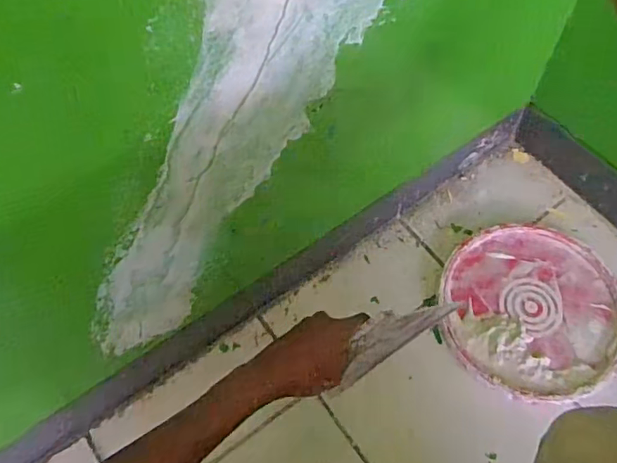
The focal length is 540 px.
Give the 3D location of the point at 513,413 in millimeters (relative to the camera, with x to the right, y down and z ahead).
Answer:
(295, 262, 762)

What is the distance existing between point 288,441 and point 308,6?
59.3 cm

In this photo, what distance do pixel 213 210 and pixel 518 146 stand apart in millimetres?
650

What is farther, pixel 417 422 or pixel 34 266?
pixel 34 266

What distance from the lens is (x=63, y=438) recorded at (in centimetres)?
80.0

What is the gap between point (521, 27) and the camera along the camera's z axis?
85.1cm

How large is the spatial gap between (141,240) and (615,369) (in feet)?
2.265

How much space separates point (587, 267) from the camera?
2.832ft

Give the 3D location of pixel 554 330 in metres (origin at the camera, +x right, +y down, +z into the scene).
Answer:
(0.383, 0.154, 0.822)

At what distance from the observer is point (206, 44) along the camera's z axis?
422 mm

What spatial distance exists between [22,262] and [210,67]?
0.635m

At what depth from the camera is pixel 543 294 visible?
850 mm

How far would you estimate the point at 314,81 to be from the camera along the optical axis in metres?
0.534

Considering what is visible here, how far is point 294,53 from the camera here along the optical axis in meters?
0.488

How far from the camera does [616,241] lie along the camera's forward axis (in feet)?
2.913

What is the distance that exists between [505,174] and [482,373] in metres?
0.379

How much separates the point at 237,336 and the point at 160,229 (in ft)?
1.087

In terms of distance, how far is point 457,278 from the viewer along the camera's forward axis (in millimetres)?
866

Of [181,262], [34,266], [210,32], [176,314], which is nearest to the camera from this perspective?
[210,32]

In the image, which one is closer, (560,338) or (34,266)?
(560,338)

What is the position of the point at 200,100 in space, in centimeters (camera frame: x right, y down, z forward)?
(-9.2, -11.1, 46.0)

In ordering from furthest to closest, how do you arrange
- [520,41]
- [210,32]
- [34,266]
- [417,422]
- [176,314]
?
[34,266] > [520,41] > [417,422] > [176,314] > [210,32]

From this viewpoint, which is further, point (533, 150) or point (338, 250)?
point (533, 150)
